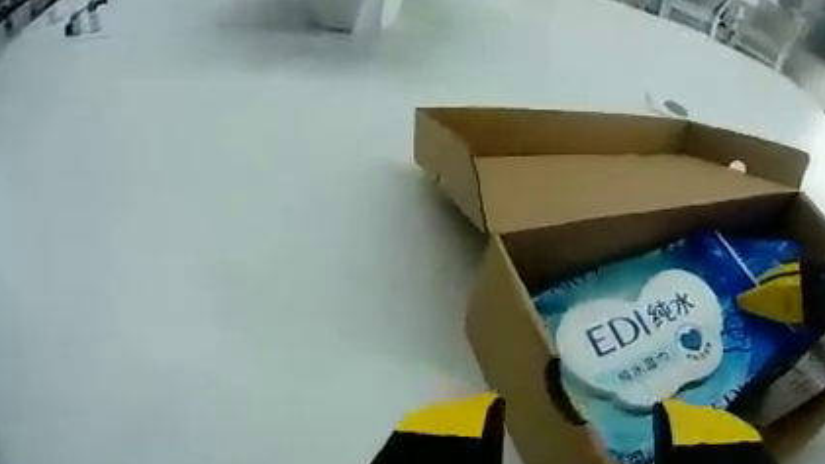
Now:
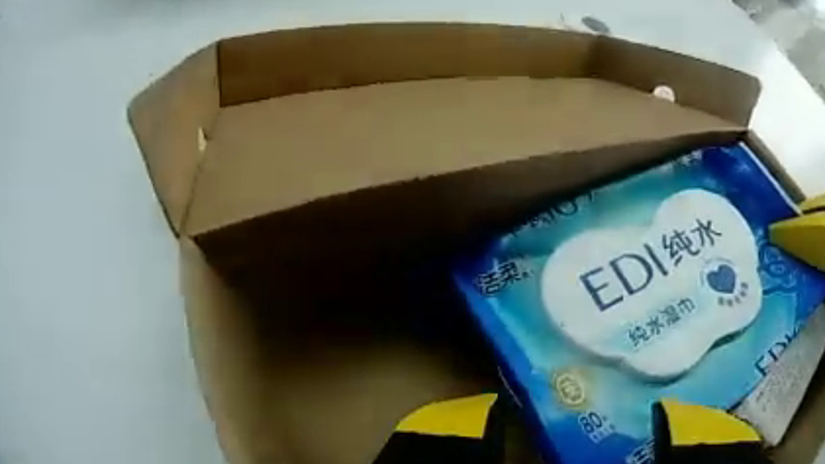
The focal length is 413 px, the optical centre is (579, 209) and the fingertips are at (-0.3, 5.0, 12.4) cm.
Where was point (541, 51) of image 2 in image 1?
[644, 134]
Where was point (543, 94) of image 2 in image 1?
[647, 167]
